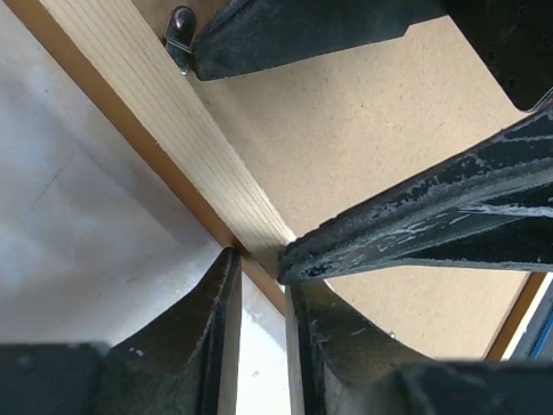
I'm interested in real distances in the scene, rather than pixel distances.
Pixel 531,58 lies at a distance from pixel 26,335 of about 0.144 metres.
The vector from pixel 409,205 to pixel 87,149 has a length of 0.079 metres.
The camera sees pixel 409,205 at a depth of 0.083 metres.
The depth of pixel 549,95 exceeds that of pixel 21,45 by 0.022 metres.
